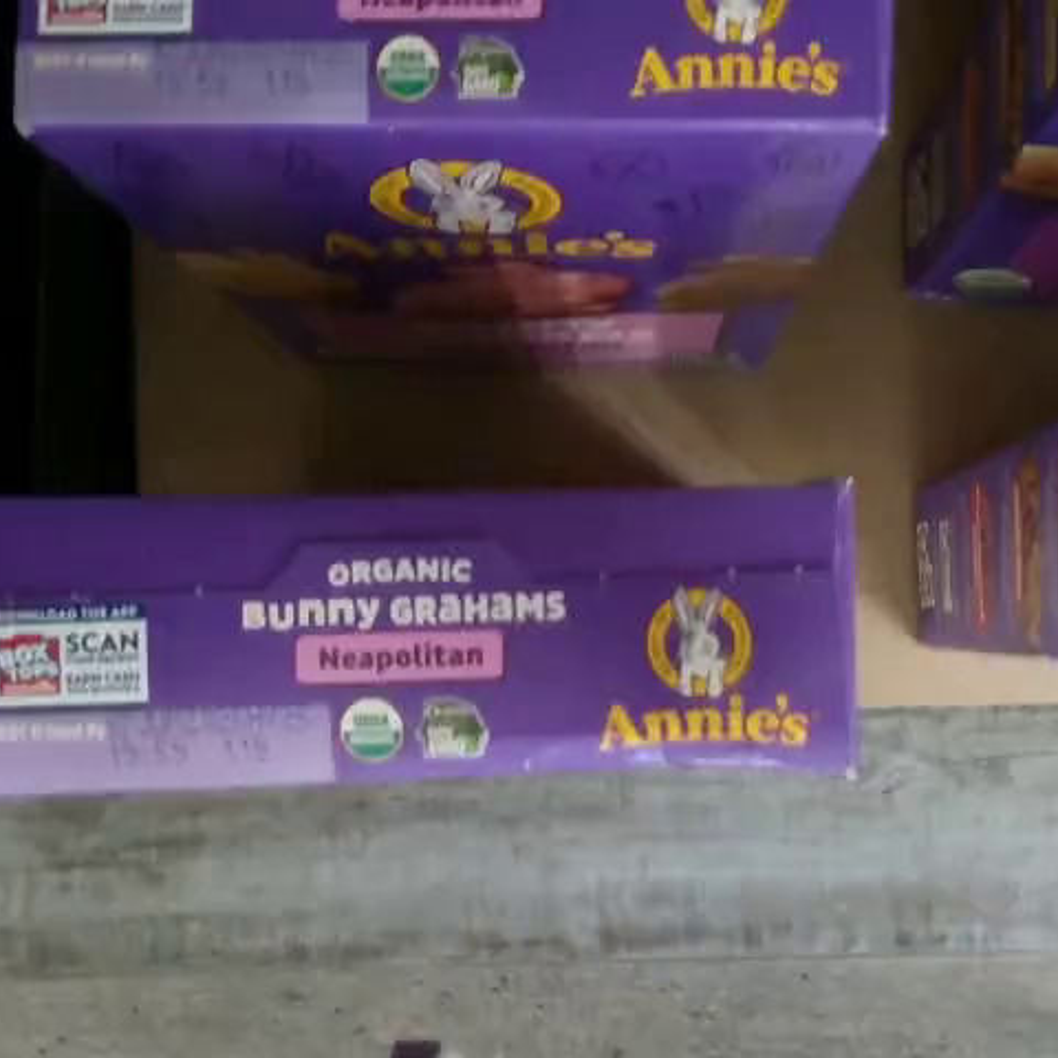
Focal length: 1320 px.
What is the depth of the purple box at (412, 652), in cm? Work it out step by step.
Actual size: about 4.2 cm
Edge pixels: (409, 499), (415, 778)
Size in the image = sqrt((415 - 409)^2 + (778 - 499)^2) = 279 px
Distance from the camera = focal length * actual size / size in the image = 1320 * 4.2 / 279 = 19.9 cm
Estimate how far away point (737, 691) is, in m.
0.197
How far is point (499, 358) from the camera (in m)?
0.374
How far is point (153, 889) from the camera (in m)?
0.480
